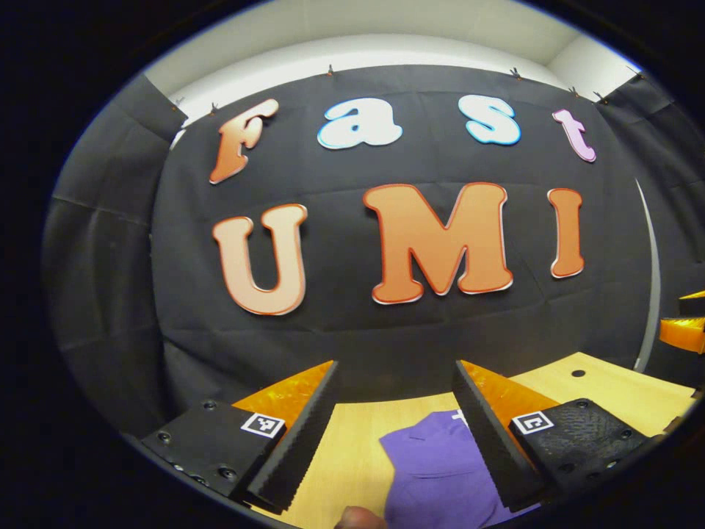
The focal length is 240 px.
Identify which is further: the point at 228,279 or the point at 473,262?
the point at 228,279

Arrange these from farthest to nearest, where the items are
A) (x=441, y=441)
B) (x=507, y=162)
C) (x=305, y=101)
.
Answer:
(x=305, y=101)
(x=507, y=162)
(x=441, y=441)

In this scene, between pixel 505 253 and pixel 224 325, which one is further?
pixel 224 325

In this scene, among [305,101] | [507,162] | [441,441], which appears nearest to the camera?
[441,441]

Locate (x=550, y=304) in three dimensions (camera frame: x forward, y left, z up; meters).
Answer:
(0.512, -0.589, -0.137)

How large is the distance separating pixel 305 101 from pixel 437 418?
120.7 centimetres

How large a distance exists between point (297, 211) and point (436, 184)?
1.213ft

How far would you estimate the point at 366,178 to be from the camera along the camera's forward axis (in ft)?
1.88

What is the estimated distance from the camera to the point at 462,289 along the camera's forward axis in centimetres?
54.8

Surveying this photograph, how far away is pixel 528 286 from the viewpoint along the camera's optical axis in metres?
0.52

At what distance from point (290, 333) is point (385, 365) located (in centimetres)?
29.4

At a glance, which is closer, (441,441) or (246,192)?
(441,441)

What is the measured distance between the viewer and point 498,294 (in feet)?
1.77

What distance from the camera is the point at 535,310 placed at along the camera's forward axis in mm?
530

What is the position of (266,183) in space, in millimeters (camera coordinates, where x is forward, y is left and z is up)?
(627, 261, 269)

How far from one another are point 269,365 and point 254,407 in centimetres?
69.0

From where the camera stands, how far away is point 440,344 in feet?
1.92

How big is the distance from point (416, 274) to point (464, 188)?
0.28 metres

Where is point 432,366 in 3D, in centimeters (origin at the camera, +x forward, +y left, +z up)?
(60.2, -22.7, -34.6)

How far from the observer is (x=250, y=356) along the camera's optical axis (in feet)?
2.17

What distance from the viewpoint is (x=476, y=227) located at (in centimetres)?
52.2

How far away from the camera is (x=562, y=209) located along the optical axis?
44.8 centimetres

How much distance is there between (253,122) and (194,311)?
75.2cm
